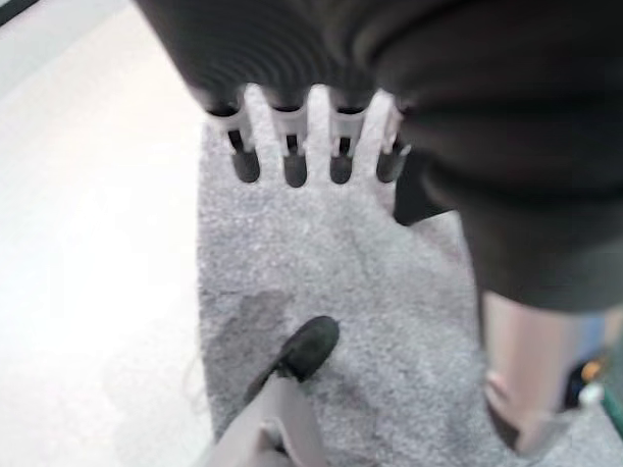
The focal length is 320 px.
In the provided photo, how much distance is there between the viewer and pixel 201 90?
85 millimetres

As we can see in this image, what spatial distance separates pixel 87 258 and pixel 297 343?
1.436 feet

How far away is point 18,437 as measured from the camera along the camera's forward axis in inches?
20.56

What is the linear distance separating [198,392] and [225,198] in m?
0.375

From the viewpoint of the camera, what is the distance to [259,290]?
2.009ft

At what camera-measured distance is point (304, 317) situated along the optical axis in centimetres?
59.5

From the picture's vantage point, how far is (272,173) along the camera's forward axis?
700mm

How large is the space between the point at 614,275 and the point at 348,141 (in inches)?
4.72

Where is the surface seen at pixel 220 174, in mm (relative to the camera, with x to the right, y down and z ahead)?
(-192, -123, 695)

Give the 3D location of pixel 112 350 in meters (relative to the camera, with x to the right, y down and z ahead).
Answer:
(-0.359, 0.212, 0.576)

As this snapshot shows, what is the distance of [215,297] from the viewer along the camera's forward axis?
606mm

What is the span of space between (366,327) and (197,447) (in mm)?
359

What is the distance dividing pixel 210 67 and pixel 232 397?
0.582 metres

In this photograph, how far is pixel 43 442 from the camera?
0.522 m

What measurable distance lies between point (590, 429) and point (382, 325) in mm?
422

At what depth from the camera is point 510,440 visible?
0.234ft

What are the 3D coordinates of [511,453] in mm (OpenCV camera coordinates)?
(351, 386, 531)

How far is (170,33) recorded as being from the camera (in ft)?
0.219
